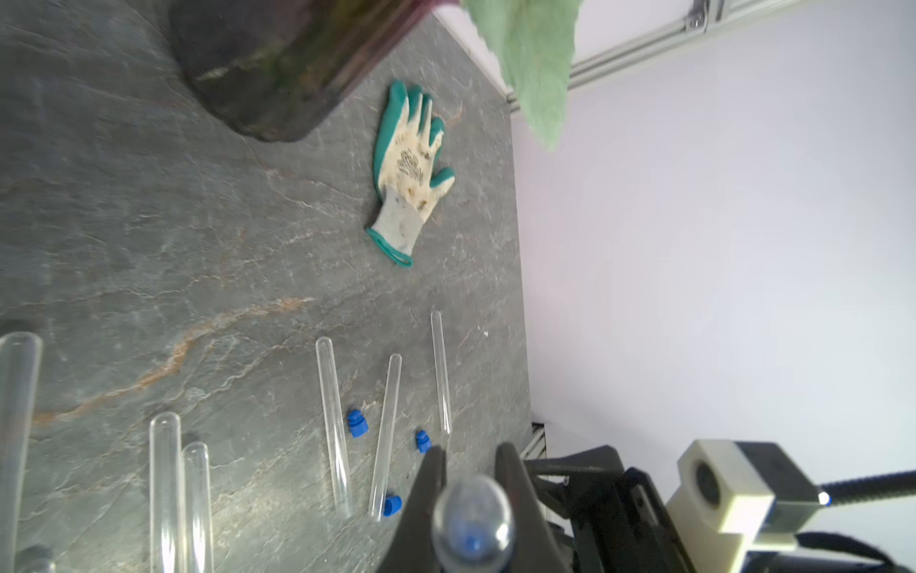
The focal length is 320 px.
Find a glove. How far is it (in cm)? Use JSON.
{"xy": [408, 144], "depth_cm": 38.8}
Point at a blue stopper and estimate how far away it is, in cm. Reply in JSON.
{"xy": [358, 422], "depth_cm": 29.9}
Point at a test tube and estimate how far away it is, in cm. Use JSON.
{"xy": [322, 347], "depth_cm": 28.1}
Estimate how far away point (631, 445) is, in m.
0.65
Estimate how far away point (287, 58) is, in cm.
19.8
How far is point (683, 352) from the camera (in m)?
0.61
